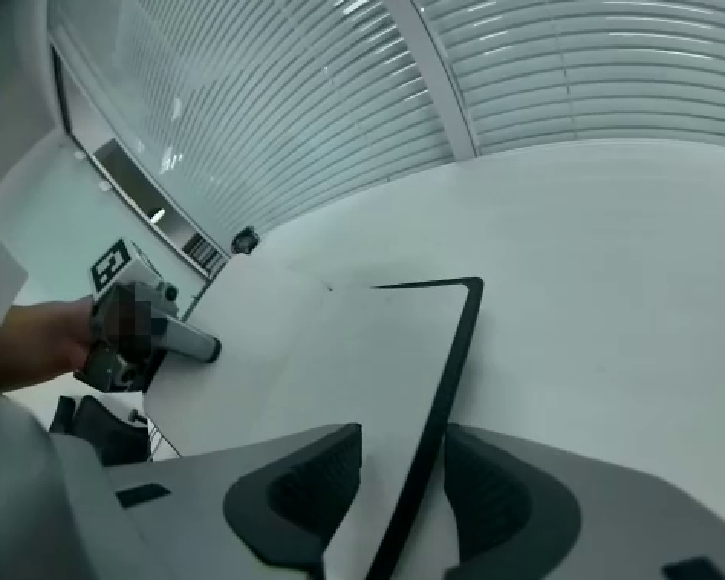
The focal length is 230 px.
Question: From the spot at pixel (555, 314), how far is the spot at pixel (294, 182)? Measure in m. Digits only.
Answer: 0.604

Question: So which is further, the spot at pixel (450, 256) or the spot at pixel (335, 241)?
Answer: spot at pixel (335, 241)

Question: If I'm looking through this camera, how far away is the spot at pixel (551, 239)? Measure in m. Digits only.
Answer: 0.143

